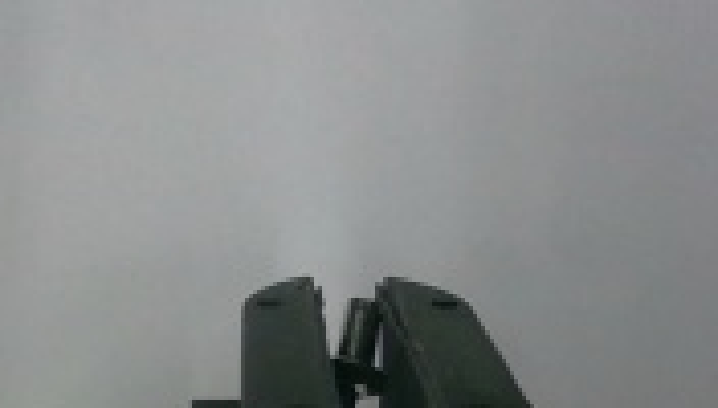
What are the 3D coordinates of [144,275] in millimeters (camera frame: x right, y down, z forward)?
(-35, 12, 140)

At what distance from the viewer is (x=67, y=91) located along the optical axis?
0.14 meters

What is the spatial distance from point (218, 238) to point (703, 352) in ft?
0.26

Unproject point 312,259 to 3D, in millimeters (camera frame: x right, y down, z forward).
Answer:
(-8, 9, 142)

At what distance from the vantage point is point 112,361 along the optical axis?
0.14 meters

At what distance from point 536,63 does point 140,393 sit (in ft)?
0.27

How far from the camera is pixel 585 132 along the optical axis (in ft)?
0.48

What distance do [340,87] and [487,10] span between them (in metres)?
0.03

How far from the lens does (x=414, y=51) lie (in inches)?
5.84

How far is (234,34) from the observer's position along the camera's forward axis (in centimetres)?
14.8

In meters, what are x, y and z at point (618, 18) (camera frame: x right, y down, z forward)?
(0.041, -0.029, 0.151)

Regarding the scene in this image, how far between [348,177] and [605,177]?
4.1 centimetres

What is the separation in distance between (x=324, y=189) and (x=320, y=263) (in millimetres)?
12

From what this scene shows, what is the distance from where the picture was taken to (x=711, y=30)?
151mm

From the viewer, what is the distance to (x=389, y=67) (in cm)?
14.8

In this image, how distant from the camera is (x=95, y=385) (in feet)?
0.45

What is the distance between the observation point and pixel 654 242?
0.14 meters

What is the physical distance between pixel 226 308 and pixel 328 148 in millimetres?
30
